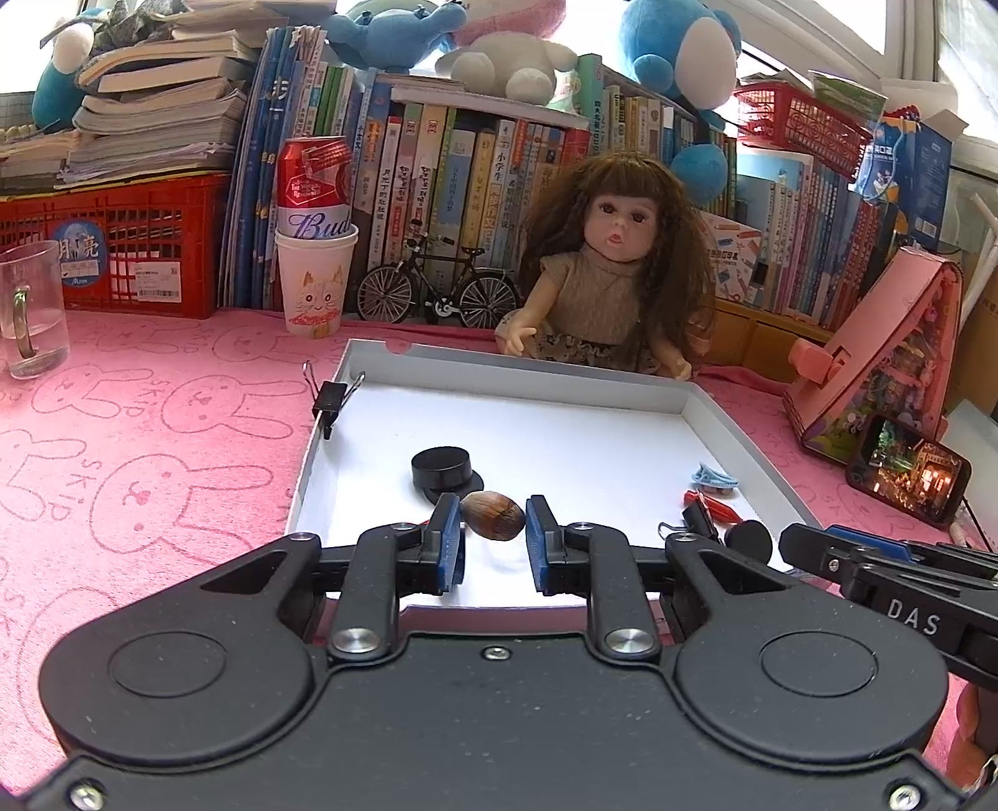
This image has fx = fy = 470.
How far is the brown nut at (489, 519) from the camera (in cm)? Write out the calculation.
Physical span ≈ 1.6 cm
Edge pixels: (481, 536), (502, 494)
Apparent span = √((502 - 481)² + (536 - 494)²) = 47 px
Depth = focal length · physical span / apparent span = 470 · 1.6 / 47 = 16.0 cm
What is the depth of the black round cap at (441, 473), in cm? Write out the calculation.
Physical span ≈ 3.4 cm
Edge pixels: (412, 481), (471, 466)
Apparent span = √((471 - 412)² + (481 - 466)²) = 61 px
Depth = focal length · physical span / apparent span = 470 · 3.4 / 61 = 26.2 cm
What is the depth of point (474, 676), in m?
0.053
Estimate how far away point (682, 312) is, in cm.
41.6
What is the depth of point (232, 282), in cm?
42.7
